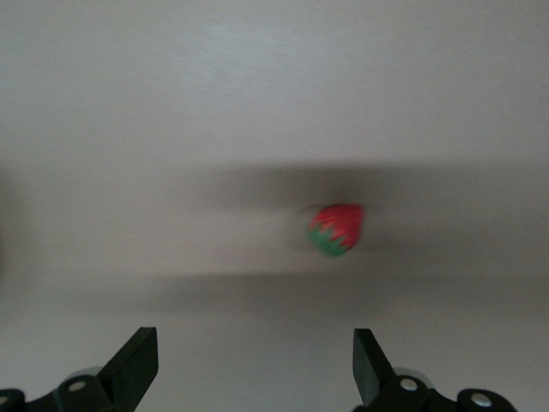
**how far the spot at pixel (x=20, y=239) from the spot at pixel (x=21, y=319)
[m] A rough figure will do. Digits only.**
0.07

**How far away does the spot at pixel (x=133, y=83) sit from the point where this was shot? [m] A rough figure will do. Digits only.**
0.21

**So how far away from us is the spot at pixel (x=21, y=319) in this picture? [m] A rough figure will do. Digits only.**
0.26

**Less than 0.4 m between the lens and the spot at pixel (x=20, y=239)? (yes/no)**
yes

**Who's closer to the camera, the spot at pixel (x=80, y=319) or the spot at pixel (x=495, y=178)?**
spot at pixel (x=495, y=178)

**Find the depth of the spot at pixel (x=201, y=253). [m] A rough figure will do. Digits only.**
0.24

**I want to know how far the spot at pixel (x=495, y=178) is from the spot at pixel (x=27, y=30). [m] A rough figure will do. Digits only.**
0.31

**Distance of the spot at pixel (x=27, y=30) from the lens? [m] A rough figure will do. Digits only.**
0.21

